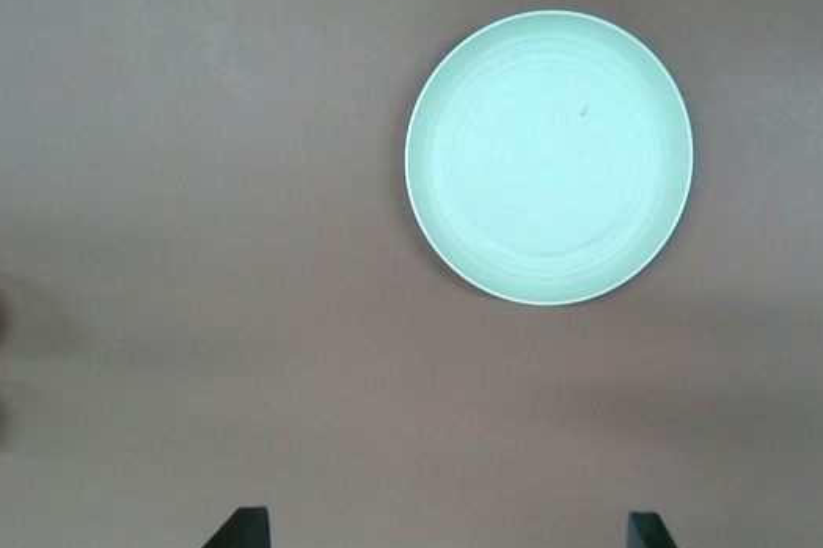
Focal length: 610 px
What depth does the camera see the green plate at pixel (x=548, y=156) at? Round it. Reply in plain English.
From where the picture was taken, the green plate at pixel (x=548, y=156) is about 19 inches away.
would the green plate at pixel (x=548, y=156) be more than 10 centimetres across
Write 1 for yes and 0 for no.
1
